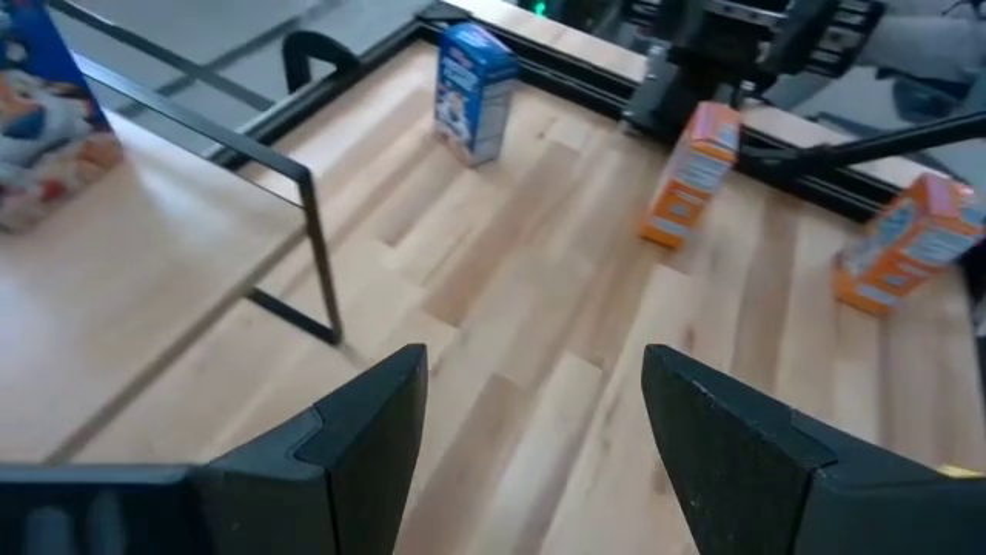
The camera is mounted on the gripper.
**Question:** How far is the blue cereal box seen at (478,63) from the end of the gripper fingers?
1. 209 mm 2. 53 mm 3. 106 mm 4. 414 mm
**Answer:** 4. 414 mm

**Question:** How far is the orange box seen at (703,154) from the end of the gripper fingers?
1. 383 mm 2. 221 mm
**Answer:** 1. 383 mm

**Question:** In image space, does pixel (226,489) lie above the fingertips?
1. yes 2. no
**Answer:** 2. no

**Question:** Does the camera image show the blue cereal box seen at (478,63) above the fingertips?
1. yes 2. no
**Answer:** 1. yes

